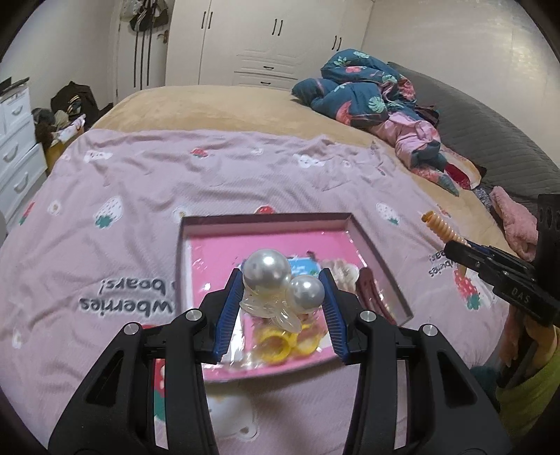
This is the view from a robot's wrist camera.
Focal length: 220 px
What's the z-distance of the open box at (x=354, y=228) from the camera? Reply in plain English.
Roughly 39.0 cm.
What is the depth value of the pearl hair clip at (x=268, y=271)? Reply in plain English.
Looks like 10.5 cm.
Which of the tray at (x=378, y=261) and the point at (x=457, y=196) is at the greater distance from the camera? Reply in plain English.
Looks like the point at (x=457, y=196).
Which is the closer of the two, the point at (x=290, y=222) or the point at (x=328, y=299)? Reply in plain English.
The point at (x=328, y=299) is closer to the camera.
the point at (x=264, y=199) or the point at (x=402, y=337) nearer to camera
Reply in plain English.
The point at (x=402, y=337) is closer.
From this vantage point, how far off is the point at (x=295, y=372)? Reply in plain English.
Roughly 20.5 cm.
